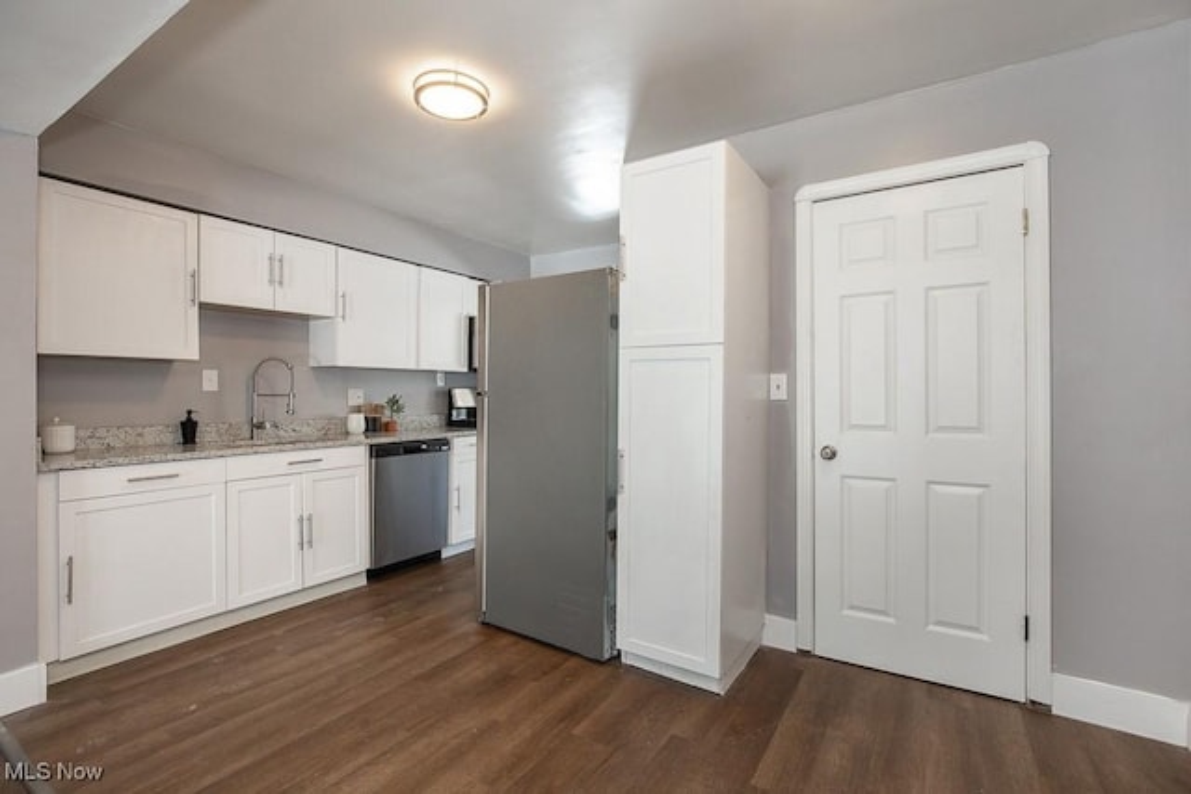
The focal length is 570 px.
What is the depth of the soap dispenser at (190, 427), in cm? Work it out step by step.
Opposite edges: (188, 408), (188, 446)
Physical size ~ 20.8 cm
Size in the image = 446 - 408 = 38 px
Distance from the camera = focal length * physical size / size in the image = 570 * 20.8 / 38 = 312.0 cm
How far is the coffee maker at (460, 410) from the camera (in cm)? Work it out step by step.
Opposite edges: (462, 387), (462, 428)
Physical size ~ 34.1 cm
Size in the image = 428 - 387 = 41 px
Distance from the camera = focal length * physical size / size in the image = 570 * 34.1 / 41 = 474.1 cm
